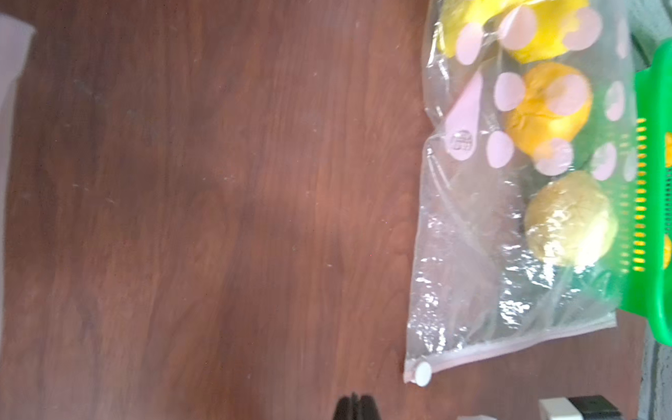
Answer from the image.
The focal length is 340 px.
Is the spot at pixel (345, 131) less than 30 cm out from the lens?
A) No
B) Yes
B)
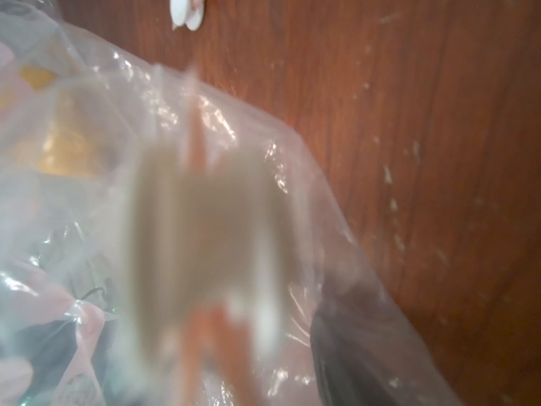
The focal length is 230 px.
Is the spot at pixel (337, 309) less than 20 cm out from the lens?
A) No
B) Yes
B)
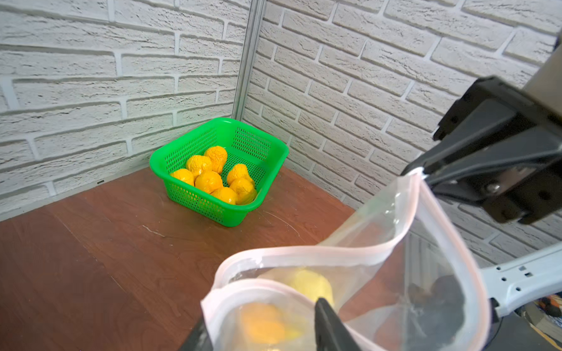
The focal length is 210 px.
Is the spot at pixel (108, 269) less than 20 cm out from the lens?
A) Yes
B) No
B)
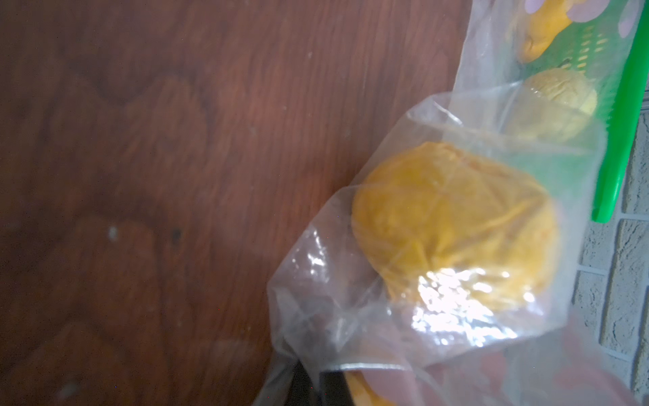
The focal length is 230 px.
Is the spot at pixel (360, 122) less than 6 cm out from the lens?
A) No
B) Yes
A)
